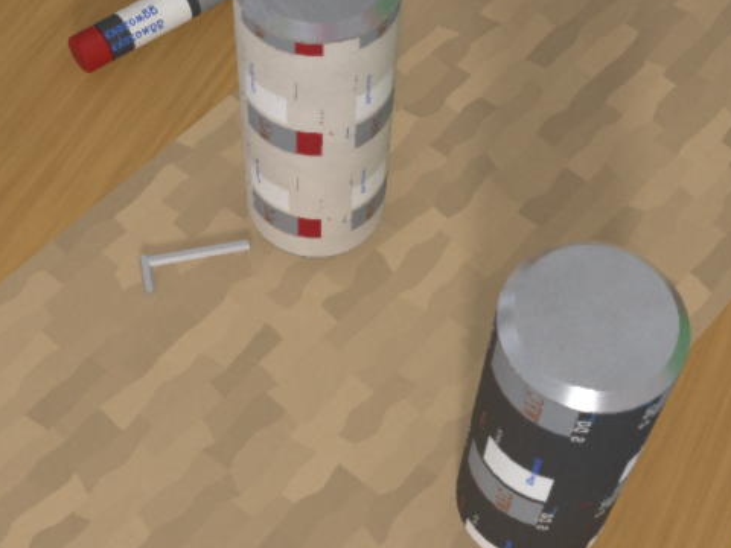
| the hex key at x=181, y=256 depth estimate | 533 millimetres. |
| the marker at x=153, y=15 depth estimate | 577 millimetres. |
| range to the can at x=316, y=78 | 440 millimetres. |
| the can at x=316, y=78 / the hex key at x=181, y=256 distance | 120 millimetres. |
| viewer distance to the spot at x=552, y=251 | 386 millimetres. |
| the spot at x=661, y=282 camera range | 382 millimetres. |
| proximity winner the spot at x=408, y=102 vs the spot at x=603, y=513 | The spot at x=603, y=513. |
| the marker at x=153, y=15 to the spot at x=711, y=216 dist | 239 millimetres. |
